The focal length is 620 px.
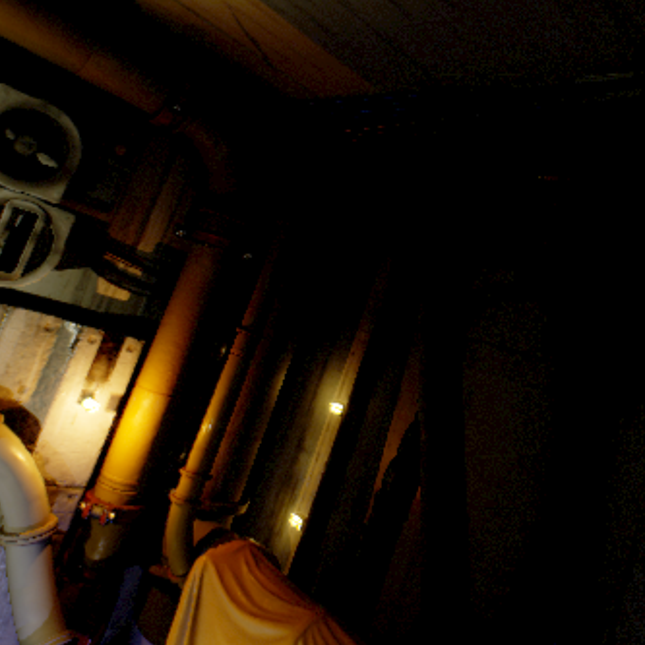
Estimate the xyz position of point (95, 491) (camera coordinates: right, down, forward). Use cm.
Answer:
(-222, 166, 709)

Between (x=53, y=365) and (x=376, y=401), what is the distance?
3330 mm

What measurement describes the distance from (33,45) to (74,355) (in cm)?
290

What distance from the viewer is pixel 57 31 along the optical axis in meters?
5.63

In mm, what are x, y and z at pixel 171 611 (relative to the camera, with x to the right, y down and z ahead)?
(-1476, 2965, 7278)

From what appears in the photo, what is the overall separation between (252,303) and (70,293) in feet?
6.00

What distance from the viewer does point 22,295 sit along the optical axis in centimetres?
666

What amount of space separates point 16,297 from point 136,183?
1.62 metres

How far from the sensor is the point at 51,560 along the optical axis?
6601 millimetres

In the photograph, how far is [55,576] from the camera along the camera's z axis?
21.8 feet

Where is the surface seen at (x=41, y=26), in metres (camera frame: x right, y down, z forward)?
(-2.36, -2.60, 5.55)

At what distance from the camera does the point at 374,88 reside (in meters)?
5.89

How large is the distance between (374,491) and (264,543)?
6.22ft

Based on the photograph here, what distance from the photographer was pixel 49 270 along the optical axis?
6137 millimetres

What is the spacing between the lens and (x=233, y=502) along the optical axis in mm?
7500

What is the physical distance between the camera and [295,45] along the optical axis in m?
5.62

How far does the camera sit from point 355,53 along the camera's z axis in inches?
208
